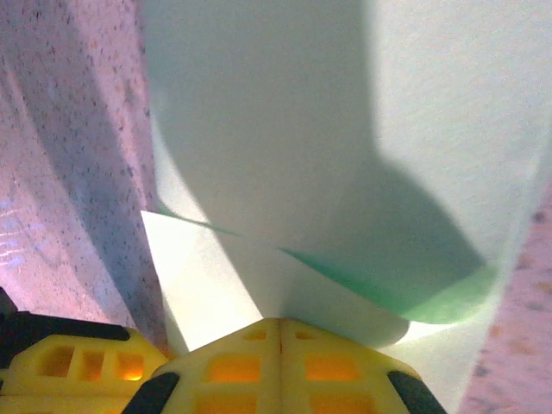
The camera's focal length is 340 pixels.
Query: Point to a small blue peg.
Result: not found
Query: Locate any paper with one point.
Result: (276, 129)
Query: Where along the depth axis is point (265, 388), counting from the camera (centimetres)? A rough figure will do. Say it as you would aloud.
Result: six centimetres
